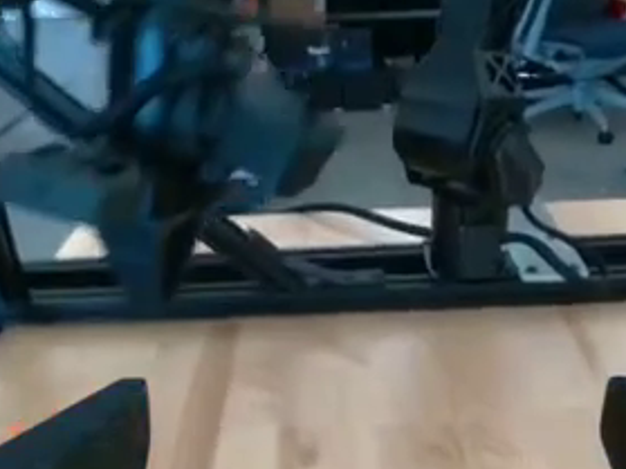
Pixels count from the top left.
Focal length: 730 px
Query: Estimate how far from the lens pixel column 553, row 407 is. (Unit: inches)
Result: I'd say 16.5 inches.
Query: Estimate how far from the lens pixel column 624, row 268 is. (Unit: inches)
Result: I'd say 20.8 inches.
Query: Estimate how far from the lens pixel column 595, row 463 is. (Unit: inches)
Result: I'd say 14.8 inches.
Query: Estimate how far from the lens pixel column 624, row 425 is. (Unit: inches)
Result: I'd say 3.9 inches.
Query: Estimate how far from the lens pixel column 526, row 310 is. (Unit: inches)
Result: I'd say 20.3 inches.
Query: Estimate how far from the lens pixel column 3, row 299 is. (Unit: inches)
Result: I'd say 21.0 inches.
